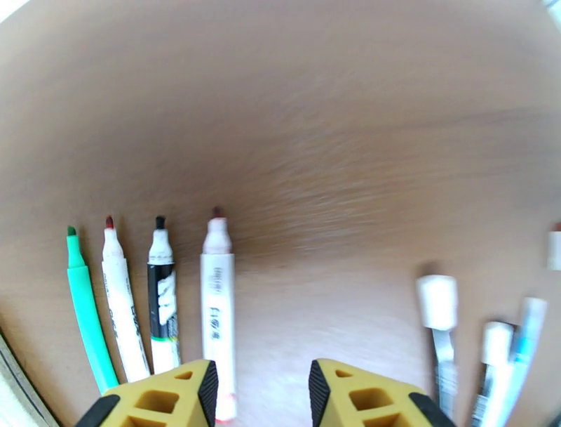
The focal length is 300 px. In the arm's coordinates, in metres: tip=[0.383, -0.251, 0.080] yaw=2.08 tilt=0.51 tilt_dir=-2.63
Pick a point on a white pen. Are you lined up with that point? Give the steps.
White pen: pixel (113, 264)
Going straight down, the gripper lands at: (269, 312)
Offset right in the picture ≈ -0.087 m
Offset up in the picture ≈ 0.027 m
Picture right, in the arm's axes = (cos(yaw), sin(yaw)) = (cos(2.08), sin(2.08)) = (-0.487, 0.873)
Picture up, in the arm's axes = (-sin(yaw), cos(yaw)) = (-0.873, -0.487)
Move = offset right × picture right + offset up × picture up = -0.087 × (-0.487, 0.873) + 0.027 × (-0.873, -0.487) = (0.019, -0.089) m
Goal = tip + move = (0.383, -0.251) + (0.019, -0.089) = (0.402, -0.340) m
Distance to move = √(0.019² + (-0.089)²) = 0.091 m
Lined up (within 0.02 m)? 0.091 ≥ 0.02, so no
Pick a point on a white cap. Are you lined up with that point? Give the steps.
White cap: pixel (437, 291)
Going straight down, the gripper lands at: (269, 312)
Offset right in the picture ≈ 0.099 m
Offset up in the picture ≈ 0.010 m
Picture right, in the arm's axes = (cos(yaw), sin(yaw)) = (cos(2.08), sin(2.08)) = (-0.487, 0.873)
Picture up, in the arm's axes = (-sin(yaw), cos(yaw)) = (-0.873, -0.487)
Move = offset right × picture right + offset up × picture up = 0.099 × (-0.487, 0.873) + 0.010 × (-0.873, -0.487) = (-0.057, 0.082) m
Goal = tip + move = (0.383, -0.251) + (-0.057, 0.082) = (0.326, -0.169) m
Distance to move = √((-0.057)² + 0.082²) = 0.100 m
Lined up (within 0.02 m)? 0.100 ≥ 0.02, so no
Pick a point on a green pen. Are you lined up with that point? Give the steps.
Green pen: pixel (78, 273)
Going straight down, the gripper lands at: (269, 312)
Offset right in the picture ≈ -0.116 m
Offset up in the picture ≈ 0.019 m
Picture right, in the arm's axes = (cos(yaw), sin(yaw)) = (cos(2.08), sin(2.08)) = (-0.487, 0.873)
Picture up, in the arm's axes = (-sin(yaw), cos(yaw)) = (-0.873, -0.487)
Move = offset right × picture right + offset up × picture up = -0.116 × (-0.487, 0.873) + 0.019 × (-0.873, -0.487) = (0.040, -0.111) m
Goal = tip + move = (0.383, -0.251) + (0.040, -0.111) = (0.423, -0.362) m
Distance to move = √(0.040² + (-0.111)²) = 0.118 m
Lined up (within 0.02 m)? 0.118 ≥ 0.02, so no
